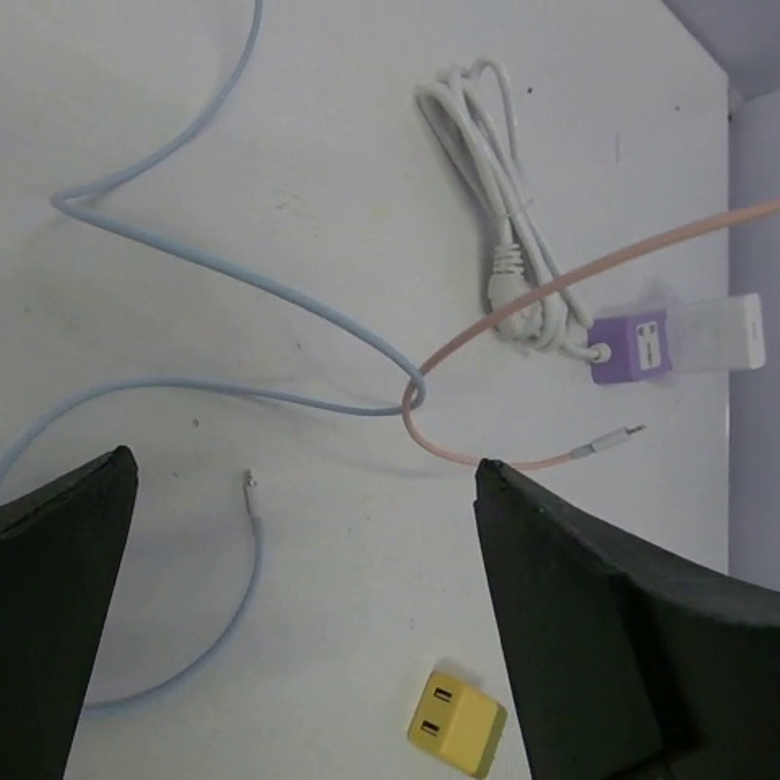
In image pixel coordinates, with x growing rightward, does the purple power strip located at (636, 340) have a larger x value than the yellow plug located at (459, 723)?
Answer:
yes
Two claims: the yellow plug located at (459, 723) is to the left of the purple power strip located at (636, 340), or the yellow plug located at (459, 723) is to the right of the purple power strip located at (636, 340), from the camera's view. Which direction appears in the false claim: right or left?
Answer:
right
